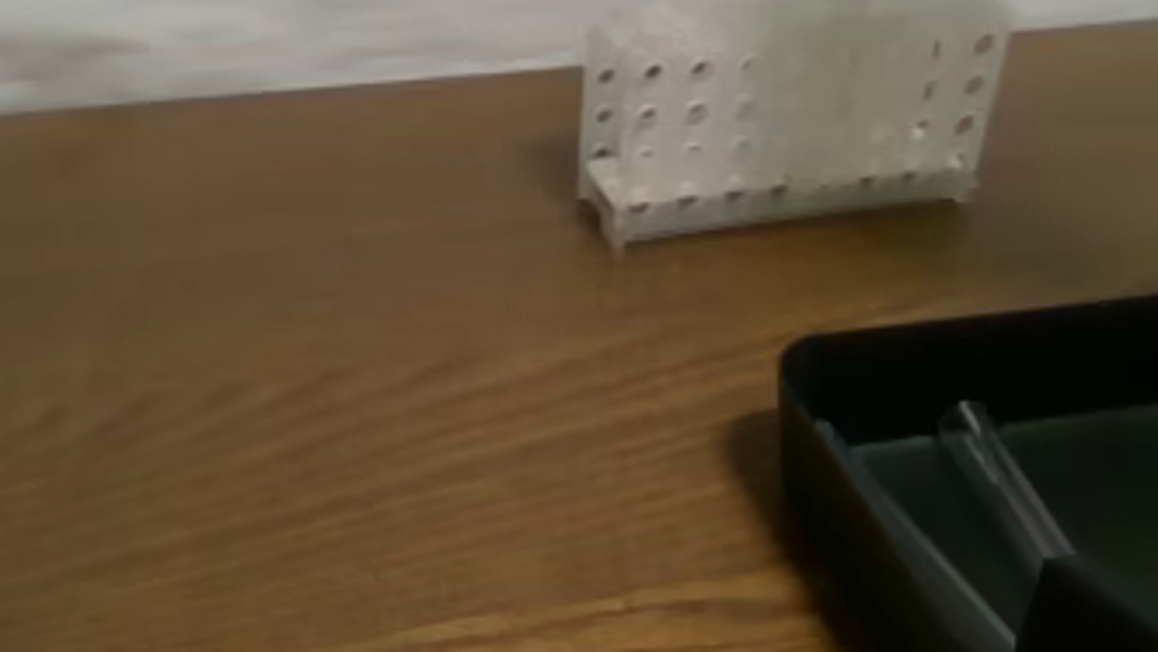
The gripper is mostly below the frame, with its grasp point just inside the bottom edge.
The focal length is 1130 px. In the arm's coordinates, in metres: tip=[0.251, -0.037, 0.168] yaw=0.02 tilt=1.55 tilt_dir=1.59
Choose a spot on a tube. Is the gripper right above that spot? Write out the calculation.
Tube: pixel (1006, 493)
Going straight down, the gripper lands: below the picture
Offset right in the picture ~ 0.155 m
Offset up in the picture ~ 0.205 m
Picture right, in the arm's axes = (cos(yaw), sin(yaw)) = (cos(0.02), sin(0.02)) = (1.000, 0.020)
Picture up, in the arm's axes = (-sin(yaw), cos(yaw)) = (-0.020, 1.000)
Move = offset right * picture right + offset up * picture up = 0.155 * (1.000, 0.020) + 0.205 * (-0.020, 1.000) = (0.151, 0.208) m
New position = tip + move = (0.251, -0.037) + (0.151, 0.208) = (0.402, 0.171) m
Distance to move = sqrt(0.151**2 + 0.208**2) = 0.257 m
Lined up (within 0.02 m)? 0.257 >= 0.02, so no
